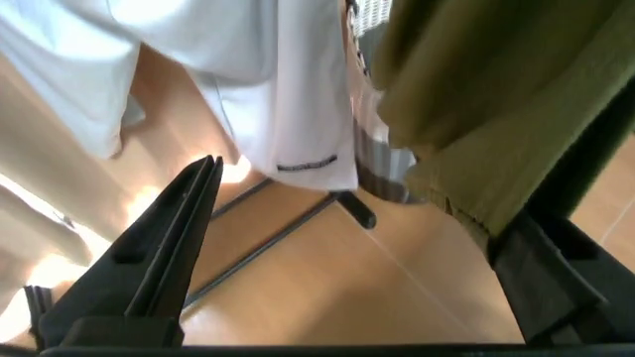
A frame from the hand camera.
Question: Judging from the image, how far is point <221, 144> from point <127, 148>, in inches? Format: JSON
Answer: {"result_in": 9.1}

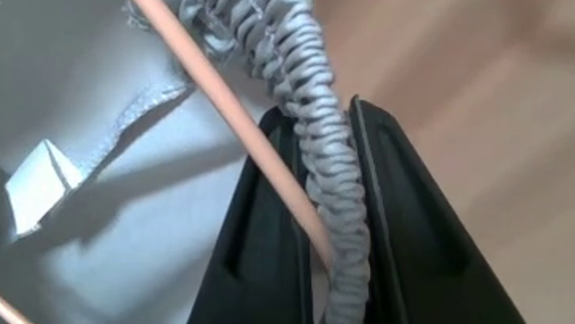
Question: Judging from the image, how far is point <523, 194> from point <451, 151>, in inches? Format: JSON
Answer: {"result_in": 4.2}

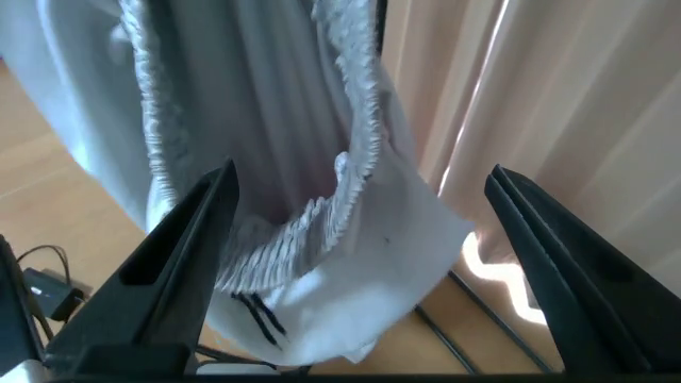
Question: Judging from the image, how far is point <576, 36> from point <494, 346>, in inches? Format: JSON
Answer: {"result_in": 32.0}

